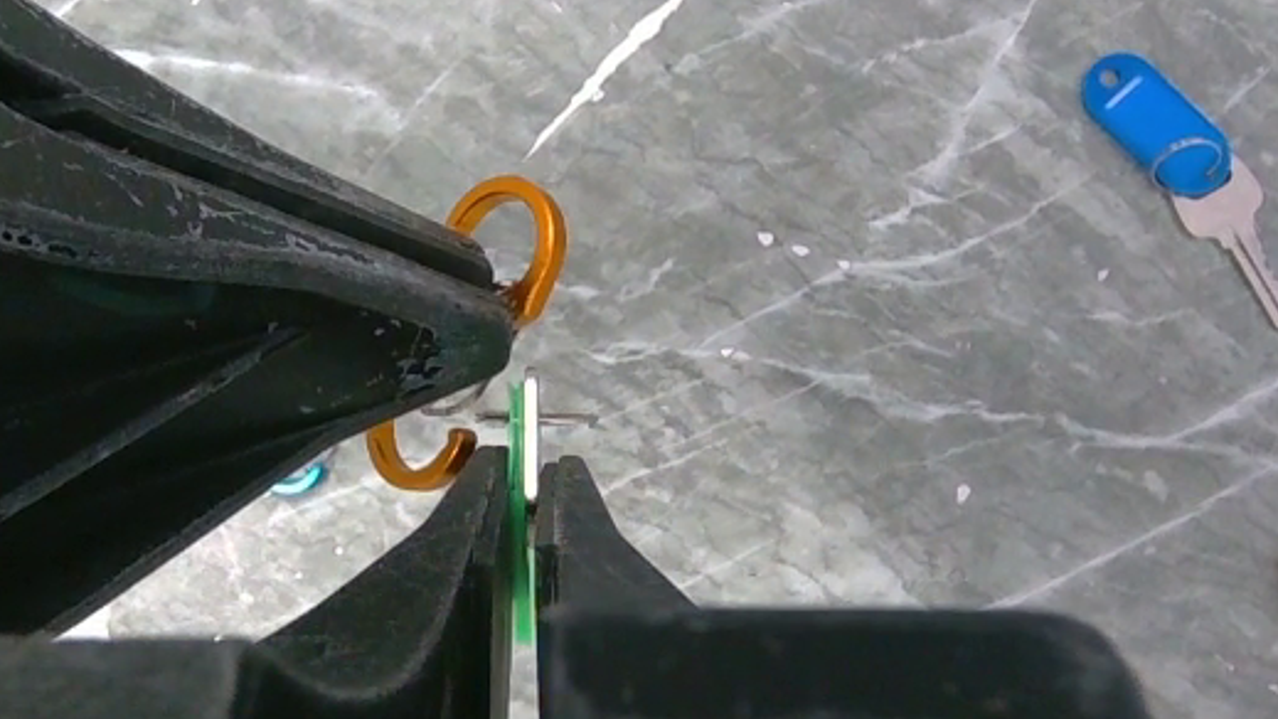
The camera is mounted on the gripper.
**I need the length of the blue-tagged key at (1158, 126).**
It's about 4.9 centimeters long.

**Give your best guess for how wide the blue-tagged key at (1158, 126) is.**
Maybe 2.1 centimeters.

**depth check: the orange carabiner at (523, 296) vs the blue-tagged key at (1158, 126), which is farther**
The blue-tagged key is deeper.

